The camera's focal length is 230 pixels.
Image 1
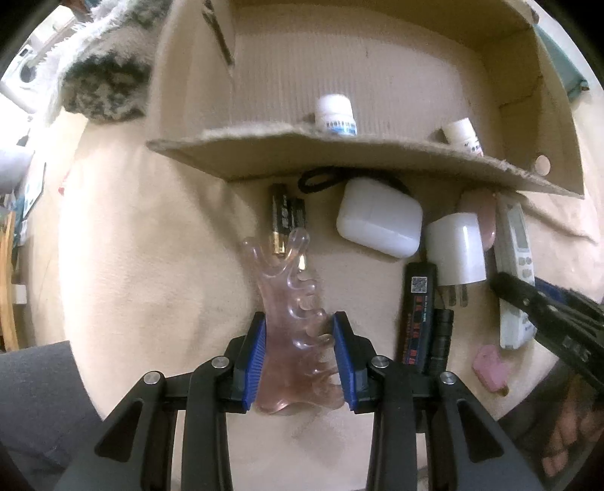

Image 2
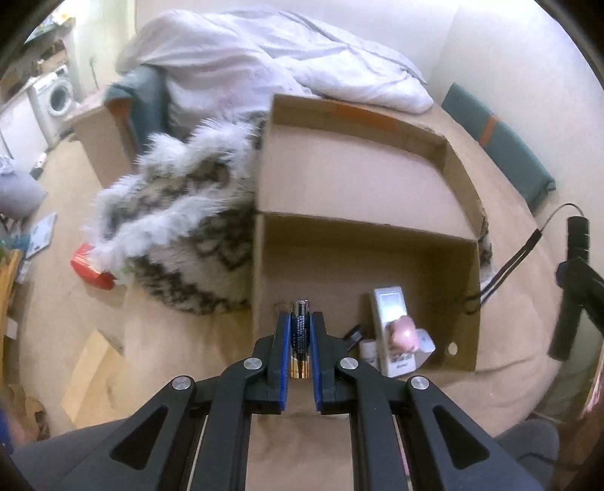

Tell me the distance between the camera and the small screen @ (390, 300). 29.1 cm.
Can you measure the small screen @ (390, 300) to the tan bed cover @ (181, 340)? 28.3 cm.
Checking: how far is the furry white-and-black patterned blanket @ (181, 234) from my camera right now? 23.9 cm.
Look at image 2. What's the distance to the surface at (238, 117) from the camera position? 35.8 cm.
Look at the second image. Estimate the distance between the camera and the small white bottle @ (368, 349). 27.5 cm.
